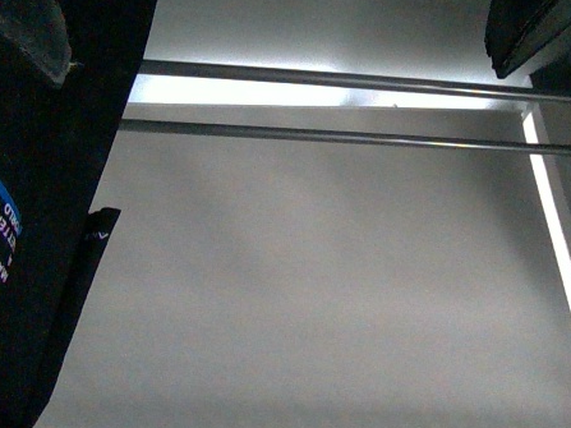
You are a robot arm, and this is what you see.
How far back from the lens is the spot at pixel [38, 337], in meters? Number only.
0.627
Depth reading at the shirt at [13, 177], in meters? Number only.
0.607
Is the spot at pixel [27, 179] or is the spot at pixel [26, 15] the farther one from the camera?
spot at pixel [27, 179]
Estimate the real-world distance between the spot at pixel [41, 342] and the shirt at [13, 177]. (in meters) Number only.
0.196
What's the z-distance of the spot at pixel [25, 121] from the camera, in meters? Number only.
0.630
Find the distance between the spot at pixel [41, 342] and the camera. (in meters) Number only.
0.629
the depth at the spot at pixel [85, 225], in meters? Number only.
0.719
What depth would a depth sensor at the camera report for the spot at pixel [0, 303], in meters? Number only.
0.587
